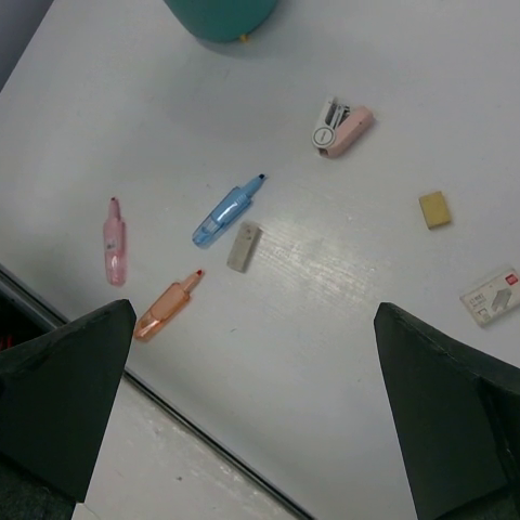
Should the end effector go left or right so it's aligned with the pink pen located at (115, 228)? Left.
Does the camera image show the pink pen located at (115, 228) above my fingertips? Yes.
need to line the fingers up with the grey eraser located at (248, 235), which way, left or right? Left.
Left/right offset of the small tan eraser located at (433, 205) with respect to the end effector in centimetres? 17.1 cm to the right.
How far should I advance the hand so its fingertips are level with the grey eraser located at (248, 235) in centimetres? Approximately 24.9 cm.
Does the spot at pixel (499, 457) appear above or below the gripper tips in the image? Below.
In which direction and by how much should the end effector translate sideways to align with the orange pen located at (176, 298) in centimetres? 10.3 cm to the left.
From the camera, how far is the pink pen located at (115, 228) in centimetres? Approximately 54.3 cm.
